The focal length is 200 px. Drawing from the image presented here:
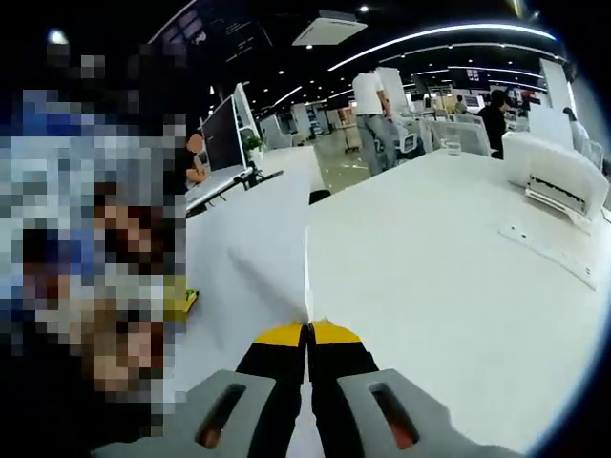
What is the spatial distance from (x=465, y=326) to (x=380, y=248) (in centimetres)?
19.6

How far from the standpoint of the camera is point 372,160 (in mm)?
2536

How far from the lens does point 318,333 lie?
0.091 m

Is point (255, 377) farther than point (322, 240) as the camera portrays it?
No

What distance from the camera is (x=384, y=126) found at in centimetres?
214.9

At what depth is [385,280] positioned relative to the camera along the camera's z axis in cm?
26.5

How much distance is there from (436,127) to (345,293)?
38.59 inches

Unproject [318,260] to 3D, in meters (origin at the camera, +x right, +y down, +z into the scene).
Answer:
(0.021, 0.049, 0.349)

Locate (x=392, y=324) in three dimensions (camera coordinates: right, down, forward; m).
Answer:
(0.101, 0.109, 0.202)

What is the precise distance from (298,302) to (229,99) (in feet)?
1.991

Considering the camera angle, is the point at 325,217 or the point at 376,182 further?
the point at 376,182

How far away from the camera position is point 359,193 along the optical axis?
1.817 feet

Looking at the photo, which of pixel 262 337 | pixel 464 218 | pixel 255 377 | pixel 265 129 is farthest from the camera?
pixel 265 129

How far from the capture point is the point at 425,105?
233.6cm

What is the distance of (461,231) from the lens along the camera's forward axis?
0.287m

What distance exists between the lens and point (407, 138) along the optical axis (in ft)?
7.643

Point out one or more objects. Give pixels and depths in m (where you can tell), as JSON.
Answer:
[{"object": "white table", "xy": [430, 276], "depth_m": 0.240}, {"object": "white printer", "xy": [558, 176]}, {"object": "monitor", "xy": [224, 134], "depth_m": 0.561}]
